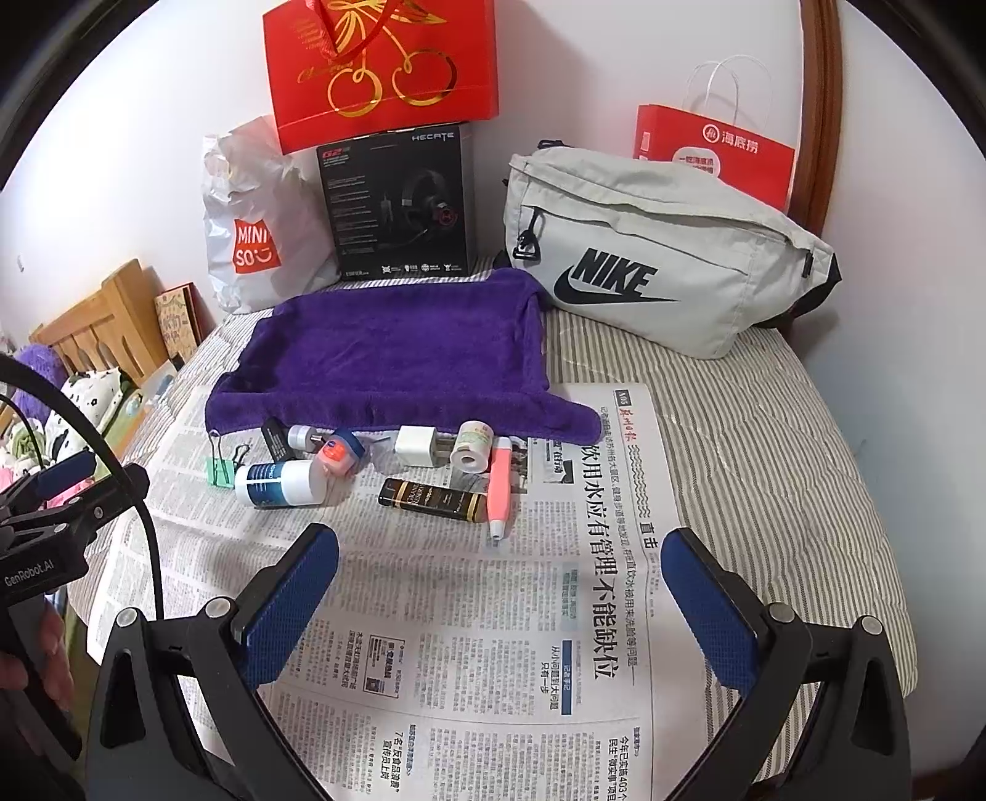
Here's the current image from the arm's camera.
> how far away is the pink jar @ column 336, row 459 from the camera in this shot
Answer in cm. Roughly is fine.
29 centimeters
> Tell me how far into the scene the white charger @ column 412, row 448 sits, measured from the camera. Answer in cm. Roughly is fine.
29 centimeters
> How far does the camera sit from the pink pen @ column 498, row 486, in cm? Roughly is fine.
28 centimeters
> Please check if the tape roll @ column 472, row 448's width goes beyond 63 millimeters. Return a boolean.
false
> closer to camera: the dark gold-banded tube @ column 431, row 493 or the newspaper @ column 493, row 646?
the newspaper
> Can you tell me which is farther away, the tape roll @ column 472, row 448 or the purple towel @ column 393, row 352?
the purple towel
